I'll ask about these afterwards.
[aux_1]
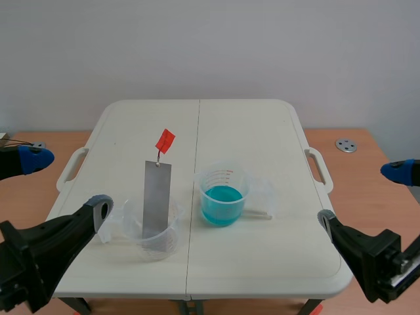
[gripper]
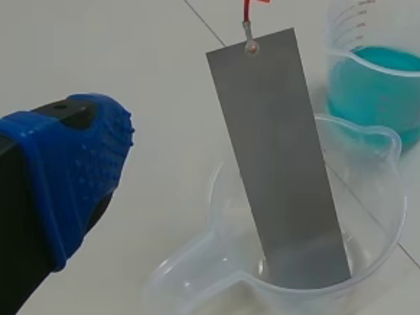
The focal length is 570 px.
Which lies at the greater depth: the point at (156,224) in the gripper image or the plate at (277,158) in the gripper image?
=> the point at (156,224) in the gripper image
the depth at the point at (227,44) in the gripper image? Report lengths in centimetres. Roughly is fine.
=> about 44 centimetres
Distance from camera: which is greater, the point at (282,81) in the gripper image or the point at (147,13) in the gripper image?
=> the point at (147,13) in the gripper image
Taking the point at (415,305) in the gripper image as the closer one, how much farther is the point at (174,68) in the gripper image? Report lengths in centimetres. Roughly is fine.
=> about 11 centimetres
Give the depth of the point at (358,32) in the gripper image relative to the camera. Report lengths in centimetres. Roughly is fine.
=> about 39 centimetres
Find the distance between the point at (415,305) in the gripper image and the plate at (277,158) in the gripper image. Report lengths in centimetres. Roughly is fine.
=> about 12 centimetres
